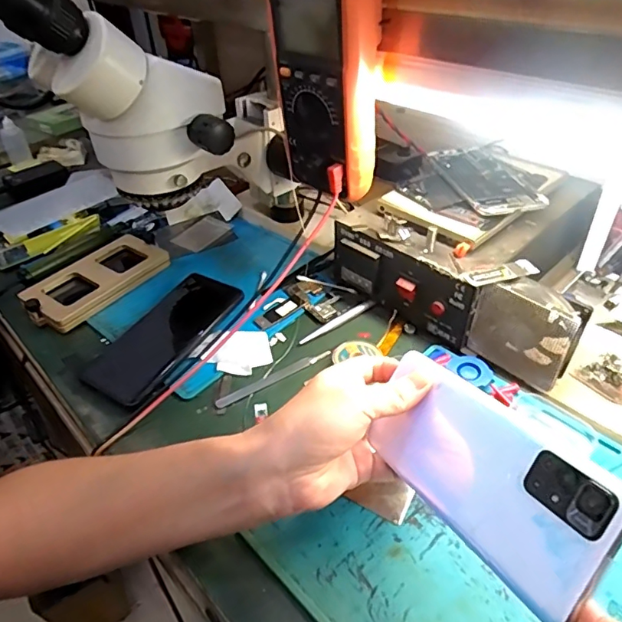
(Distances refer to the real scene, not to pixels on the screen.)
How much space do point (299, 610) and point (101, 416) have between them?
0.232 m

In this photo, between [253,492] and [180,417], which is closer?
[253,492]

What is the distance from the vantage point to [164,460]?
0.313 m

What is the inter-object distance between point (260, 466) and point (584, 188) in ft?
1.526

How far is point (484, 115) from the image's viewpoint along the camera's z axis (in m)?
0.637

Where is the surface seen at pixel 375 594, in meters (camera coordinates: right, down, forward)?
(0.040, 0.177, 0.319)

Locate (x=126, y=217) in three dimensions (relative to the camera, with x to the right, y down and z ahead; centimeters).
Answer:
(-25.0, -12.6, 65.7)

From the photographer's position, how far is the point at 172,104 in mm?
415

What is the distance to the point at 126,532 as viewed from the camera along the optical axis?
0.310 meters

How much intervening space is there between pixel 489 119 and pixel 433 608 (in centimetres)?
56.5

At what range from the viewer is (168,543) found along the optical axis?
1.024 feet

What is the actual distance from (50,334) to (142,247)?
15.5 centimetres

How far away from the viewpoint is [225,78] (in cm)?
102.5

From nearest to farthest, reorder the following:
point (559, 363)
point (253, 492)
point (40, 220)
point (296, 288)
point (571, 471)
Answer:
point (571, 471)
point (253, 492)
point (559, 363)
point (296, 288)
point (40, 220)

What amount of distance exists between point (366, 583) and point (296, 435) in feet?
0.384

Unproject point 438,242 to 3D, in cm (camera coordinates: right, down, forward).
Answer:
(11.8, -6.4, 45.9)

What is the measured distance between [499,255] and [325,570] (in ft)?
0.980

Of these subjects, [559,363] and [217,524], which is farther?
[559,363]

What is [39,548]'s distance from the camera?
312 mm

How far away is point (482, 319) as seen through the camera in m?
0.442

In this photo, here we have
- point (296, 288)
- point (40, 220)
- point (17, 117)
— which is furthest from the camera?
point (17, 117)

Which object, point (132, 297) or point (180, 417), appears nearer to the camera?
point (180, 417)

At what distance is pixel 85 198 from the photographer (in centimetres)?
65.8
